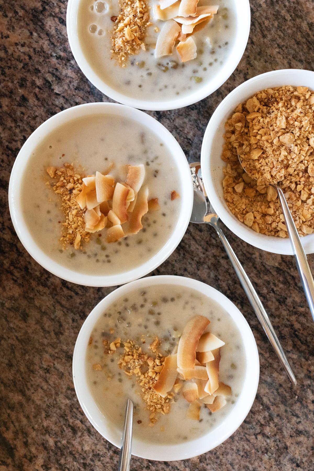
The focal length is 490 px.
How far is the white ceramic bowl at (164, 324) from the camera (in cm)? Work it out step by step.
Edges: (72, 368), (259, 368)
True size across the line of sight ≈ 15.5 cm
Apparent size = 259 - 72 = 187 px
Distance from the camera = focal length × true size / apparent size = 490 × 15.5 / 187 = 40.6 cm
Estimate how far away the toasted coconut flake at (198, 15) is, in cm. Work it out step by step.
Edges: (177, 22), (219, 6)
True size across the line of sight ≈ 3.5 cm
Apparent size = √((219 - 177)² + (22 - 6)²) = 45 px
Distance from the camera = focal length × true size / apparent size = 490 × 3.5 / 45 = 38.1 cm
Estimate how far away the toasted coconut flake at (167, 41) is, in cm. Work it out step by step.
Edges: (172, 19), (157, 58)
True size across the line of sight ≈ 3.3 cm
Apparent size = √((172 - 157)² + (58 - 19)²) = 42 px
Distance from the camera = focal length × true size / apparent size = 490 × 3.3 / 42 = 38.5 cm
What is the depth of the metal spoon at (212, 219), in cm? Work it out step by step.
Edges: (194, 163), (293, 383)
True size across the line of sight ≈ 21.2 cm
Apparent size = √((293 - 194)² + (383 - 163)²) = 241 px
Distance from the camera = focal length × true size / apparent size = 490 × 21.2 / 241 = 43.1 cm
